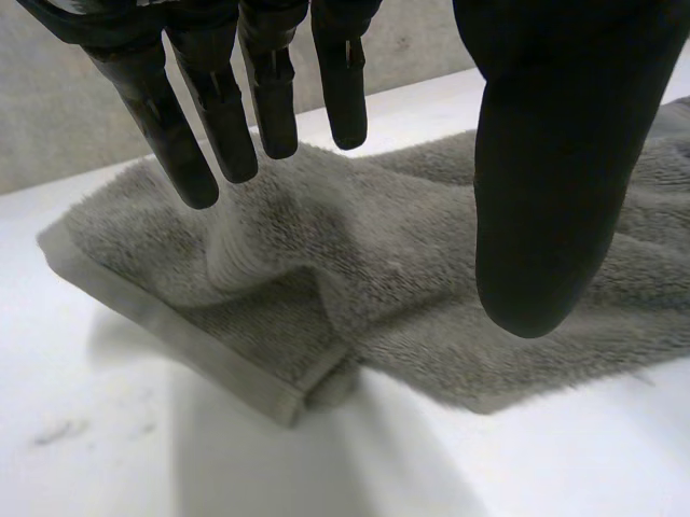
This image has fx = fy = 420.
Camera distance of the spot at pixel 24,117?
around 612 mm
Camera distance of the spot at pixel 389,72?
around 774 mm
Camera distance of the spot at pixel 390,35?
around 744 mm
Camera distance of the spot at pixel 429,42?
around 774 mm
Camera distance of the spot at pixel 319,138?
around 653 mm
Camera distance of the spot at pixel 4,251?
around 494 mm
